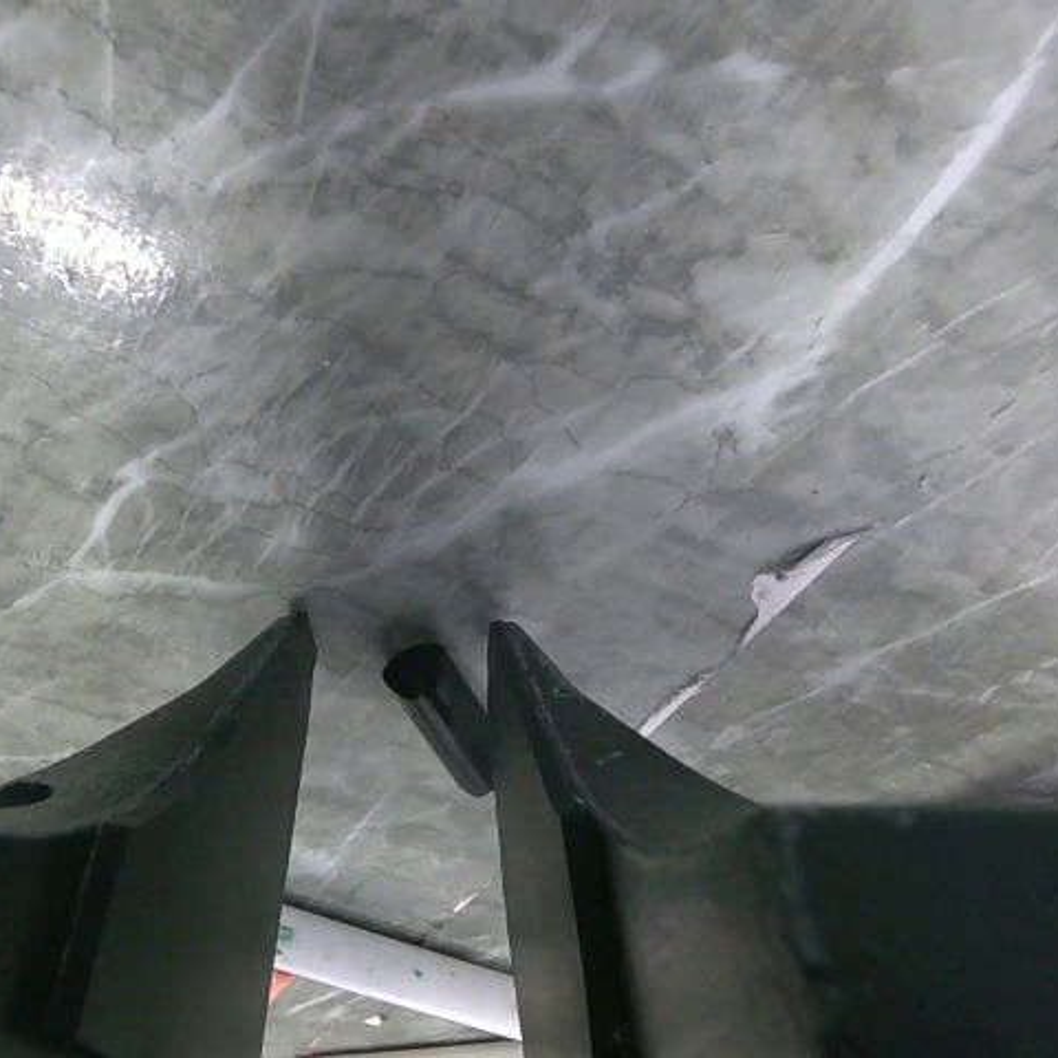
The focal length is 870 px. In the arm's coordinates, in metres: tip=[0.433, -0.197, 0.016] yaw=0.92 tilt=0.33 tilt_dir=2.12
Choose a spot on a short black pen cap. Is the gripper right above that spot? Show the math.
Short black pen cap: at (441, 715)
Spot straight below the gripper: (397, 625)
Offset right in the image ~ 0.007 m
Offset up in the image ~ -0.014 m
Image right, in the arm's axes = (cos(yaw), sin(yaw)) = (cos(0.92), sin(0.92)) = (0.606, 0.796)
Image up, in the arm's axes = (-sin(yaw), cos(yaw)) = (-0.796, 0.606)
Move = offset right * image right + offset up * image up = 0.007 * (0.606, 0.796) + (-0.014) * (-0.796, 0.606) = (0.015, -0.003) m
Target = tip + move = (0.433, -0.197) + (0.015, -0.003) = (0.448, -0.200) m
Distance to move = sqrt(0.015**2 + (-0.003)**2) = 0.015 m
Lined up (within 0.02 m)? 0.015 < 0.02, so yes
